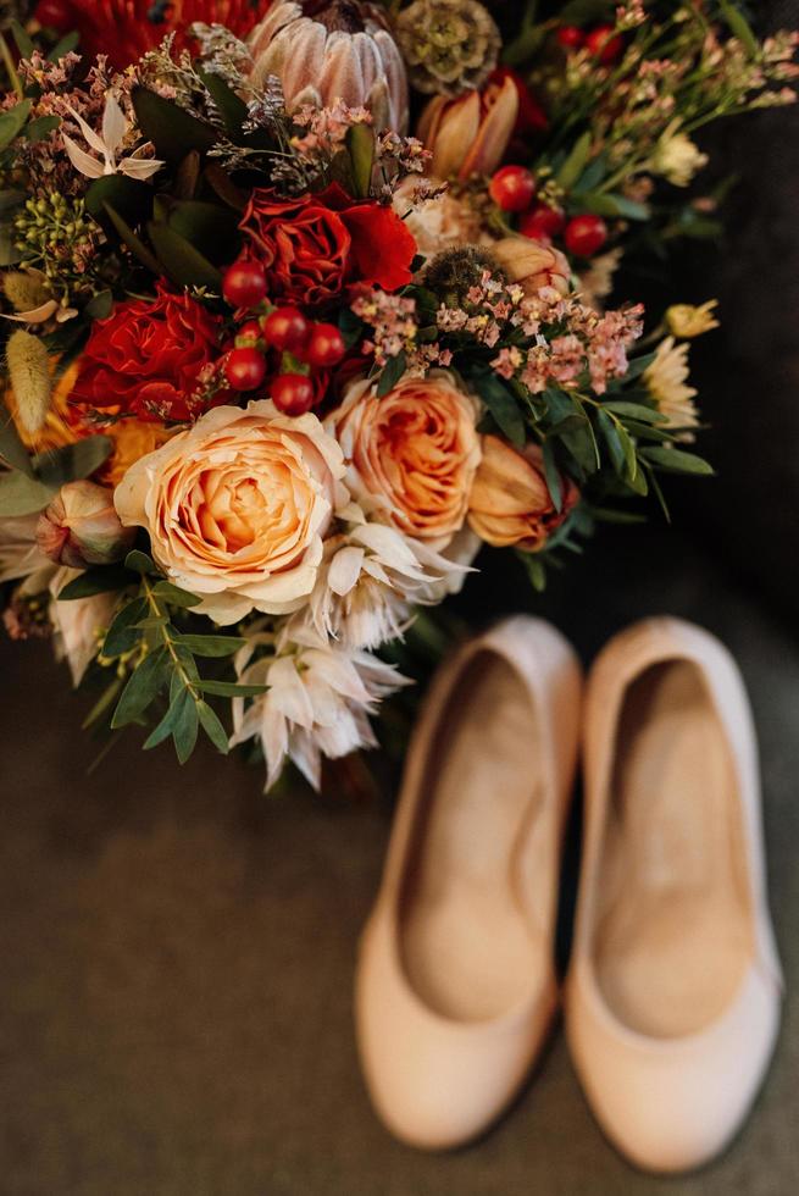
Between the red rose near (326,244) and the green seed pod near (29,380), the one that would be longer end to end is the red rose.
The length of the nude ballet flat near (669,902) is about 272 mm.
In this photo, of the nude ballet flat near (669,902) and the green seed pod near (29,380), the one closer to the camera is the green seed pod.
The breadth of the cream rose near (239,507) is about 70 mm.
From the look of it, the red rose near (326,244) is 425 mm from the camera.
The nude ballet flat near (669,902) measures 92 mm across.
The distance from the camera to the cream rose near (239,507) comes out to 430 mm.
